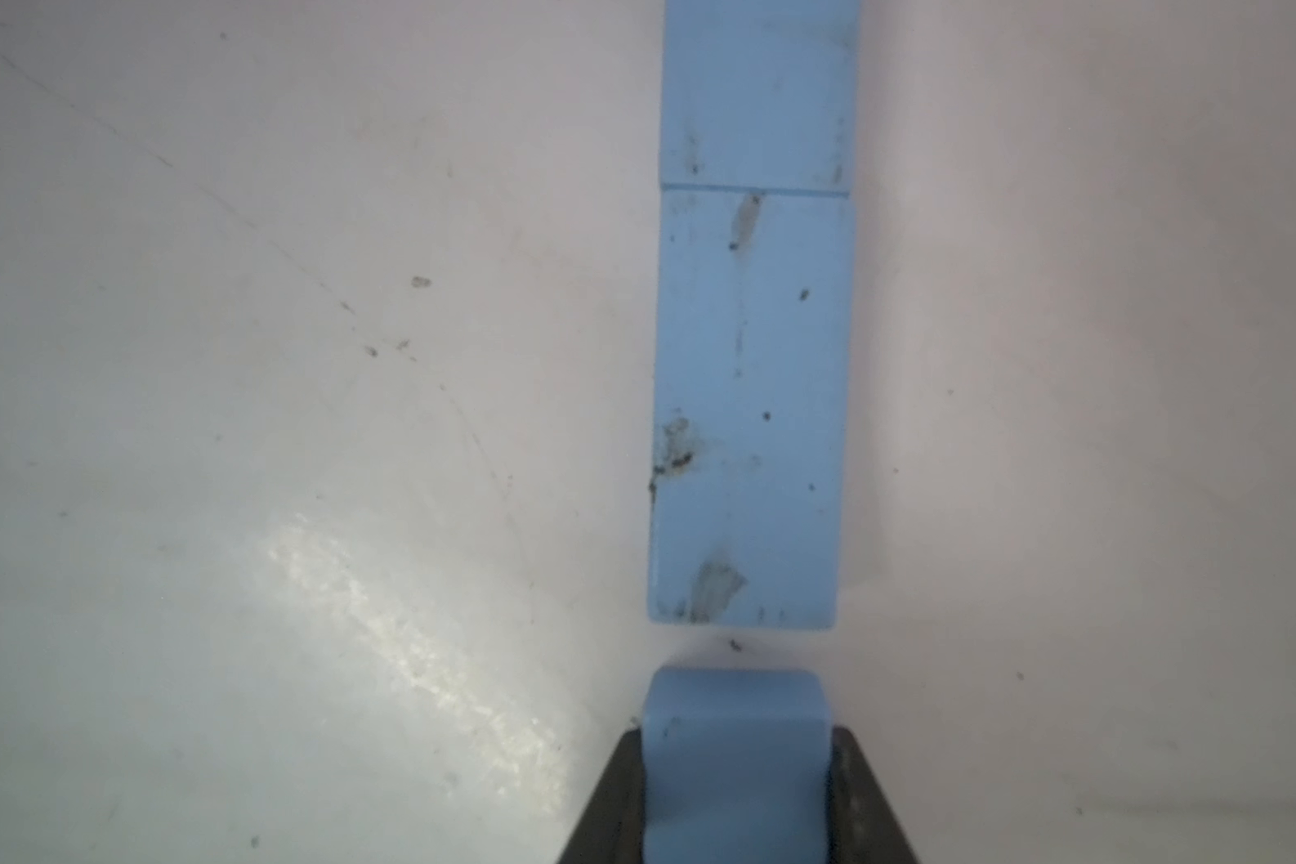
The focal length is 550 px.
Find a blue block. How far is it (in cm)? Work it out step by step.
Location: (757, 252)
Opposite edges: (655, 405), (845, 413)
Span in pixels = sqrt((845 - 655)^2 + (413 - 405)^2) = 190 px
Actual span ≈ 2.9 cm
Distance = focal length * actual span / span in pixels = 550 * 2.9 / 190 = 8.4 cm
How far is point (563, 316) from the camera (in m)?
0.094
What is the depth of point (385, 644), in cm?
9.6
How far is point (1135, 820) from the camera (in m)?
0.101
